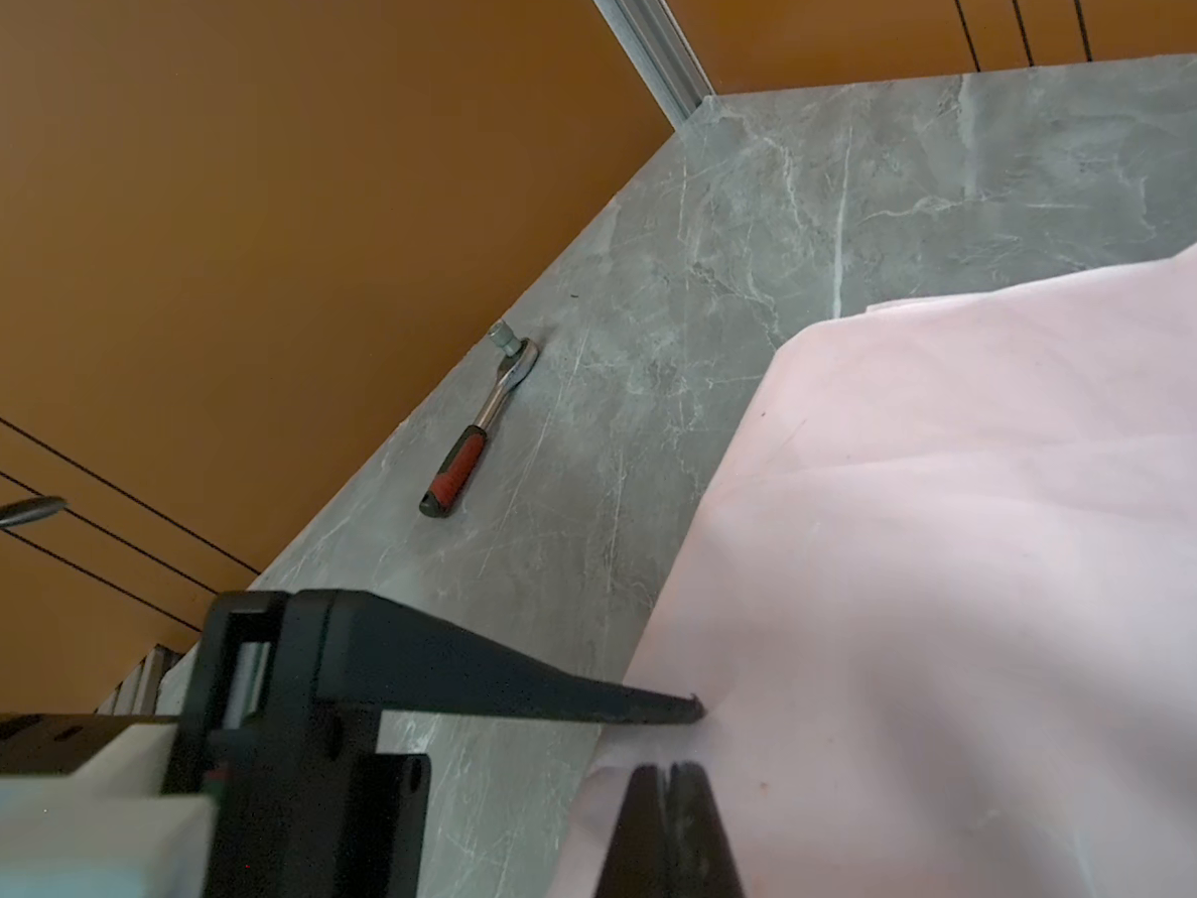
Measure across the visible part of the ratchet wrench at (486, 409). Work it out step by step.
Real size ≈ 14.2 cm
Endpoints: (440, 517), (518, 336)
Apparent size = √((518 − 440)² + (517 − 336)²) = 197 px
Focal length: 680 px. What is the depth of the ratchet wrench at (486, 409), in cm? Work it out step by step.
Depth = focal length × real size ÷ apparent size = 680 × 14.2 ÷ 197 = 49.0 cm
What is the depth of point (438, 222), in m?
0.637
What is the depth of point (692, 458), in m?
0.346
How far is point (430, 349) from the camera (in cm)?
66.7
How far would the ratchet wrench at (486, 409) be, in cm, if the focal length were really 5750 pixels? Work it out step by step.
Depth = focal length × real size ÷ apparent size = 5750 × 14.2 ÷ 197 = 414.5 cm
